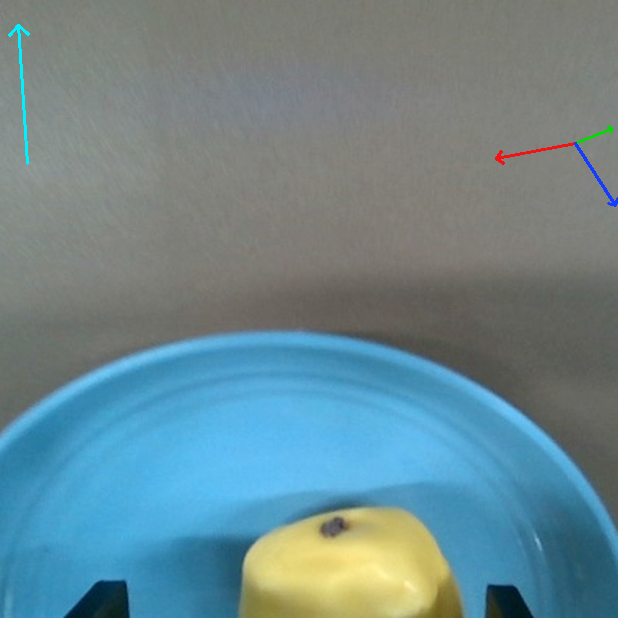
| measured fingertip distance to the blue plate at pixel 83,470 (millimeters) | 74 |
